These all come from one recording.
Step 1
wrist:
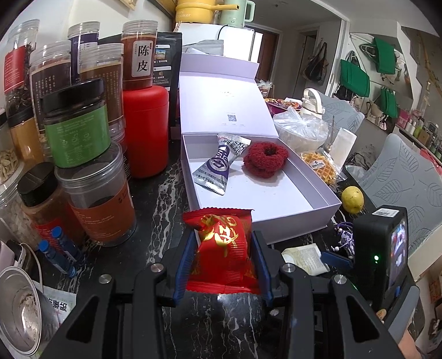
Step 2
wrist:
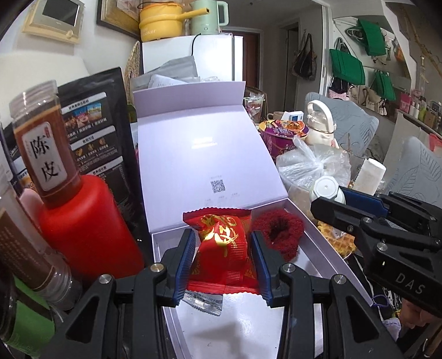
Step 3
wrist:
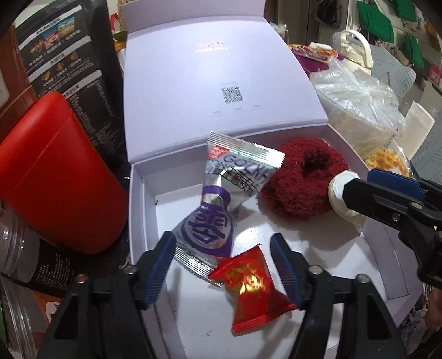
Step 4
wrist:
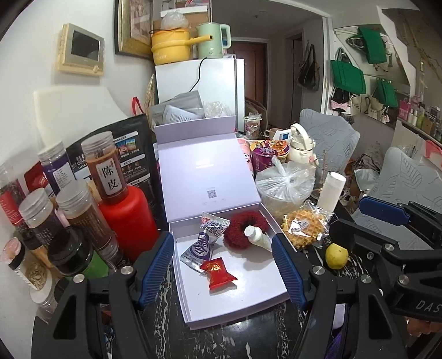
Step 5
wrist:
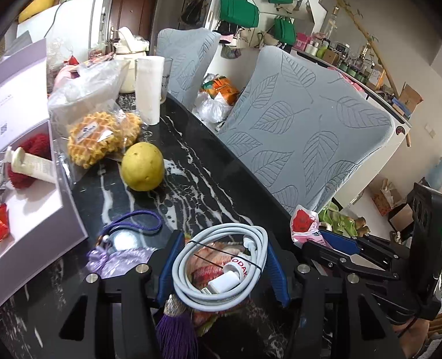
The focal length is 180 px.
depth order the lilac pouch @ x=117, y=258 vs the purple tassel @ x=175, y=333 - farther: The lilac pouch.
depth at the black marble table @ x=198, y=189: 0.23 m.
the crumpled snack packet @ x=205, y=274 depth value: 0.11 m.
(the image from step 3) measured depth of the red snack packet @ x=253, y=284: 0.11 m.
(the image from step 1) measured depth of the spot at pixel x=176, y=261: 0.08 m.
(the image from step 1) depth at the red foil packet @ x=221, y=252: 0.09 m.
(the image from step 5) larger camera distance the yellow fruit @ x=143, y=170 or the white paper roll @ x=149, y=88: The white paper roll.
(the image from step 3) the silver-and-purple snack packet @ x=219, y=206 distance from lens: 0.12 m.
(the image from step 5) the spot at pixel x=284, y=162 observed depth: 0.45 m.
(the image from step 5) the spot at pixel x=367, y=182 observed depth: 1.10 m.
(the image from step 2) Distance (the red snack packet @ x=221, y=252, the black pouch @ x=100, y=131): 0.23 m.
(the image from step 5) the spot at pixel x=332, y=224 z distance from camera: 1.15 m.
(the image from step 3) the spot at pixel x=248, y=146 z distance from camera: 0.14 m.
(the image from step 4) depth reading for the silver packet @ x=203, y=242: 0.33 m.
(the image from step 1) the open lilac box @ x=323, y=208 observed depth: 0.22 m.
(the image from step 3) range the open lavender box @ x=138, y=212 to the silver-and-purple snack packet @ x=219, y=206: 0.07 m.
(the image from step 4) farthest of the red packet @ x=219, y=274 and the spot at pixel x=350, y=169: The spot at pixel x=350, y=169.
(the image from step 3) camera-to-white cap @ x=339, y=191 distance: 0.10 m.
